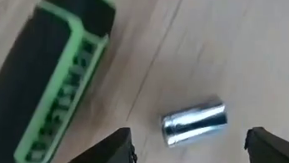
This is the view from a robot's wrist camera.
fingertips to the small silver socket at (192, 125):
12 millimeters
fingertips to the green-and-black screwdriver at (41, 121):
56 millimeters
